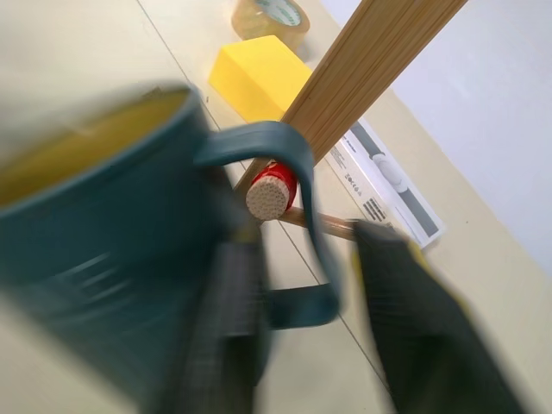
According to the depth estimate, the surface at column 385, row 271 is 7.2 cm from the camera.
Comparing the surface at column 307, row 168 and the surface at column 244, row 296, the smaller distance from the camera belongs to the surface at column 244, row 296.
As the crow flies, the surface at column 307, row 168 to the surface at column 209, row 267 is 3.5 cm.
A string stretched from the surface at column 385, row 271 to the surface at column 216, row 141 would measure 4.8 cm.
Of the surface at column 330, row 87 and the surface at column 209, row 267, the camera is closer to the surface at column 209, row 267.
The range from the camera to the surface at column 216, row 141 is 8.1 cm.
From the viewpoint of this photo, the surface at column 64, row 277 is 7.1 cm away.
